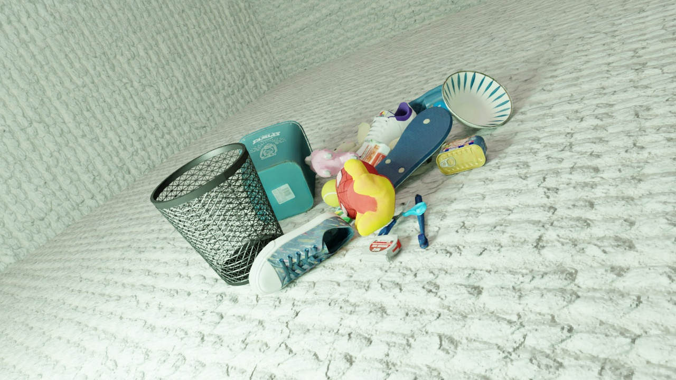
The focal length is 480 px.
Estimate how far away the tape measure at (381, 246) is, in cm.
87.4
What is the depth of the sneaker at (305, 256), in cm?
93.9
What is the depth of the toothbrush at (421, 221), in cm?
91.5
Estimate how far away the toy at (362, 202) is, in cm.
99.4
